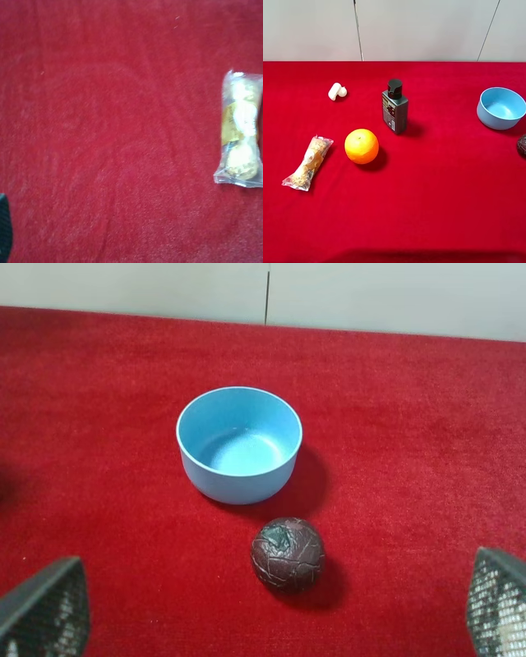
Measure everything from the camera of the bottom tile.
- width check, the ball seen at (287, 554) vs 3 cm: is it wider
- yes
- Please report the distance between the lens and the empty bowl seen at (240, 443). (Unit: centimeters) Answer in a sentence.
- Seen from the camera, the empty bowl seen at (240, 443) lies at a depth of 48.8 cm.
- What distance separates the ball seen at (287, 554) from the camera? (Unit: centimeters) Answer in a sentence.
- The estimated depth of the ball seen at (287, 554) from the camera is 33.8 cm.
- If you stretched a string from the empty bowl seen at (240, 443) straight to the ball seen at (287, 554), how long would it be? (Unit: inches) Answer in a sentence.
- The estimated distance from the ball seen at (287, 554) to the empty bowl seen at (240, 443) is 7.2 in.
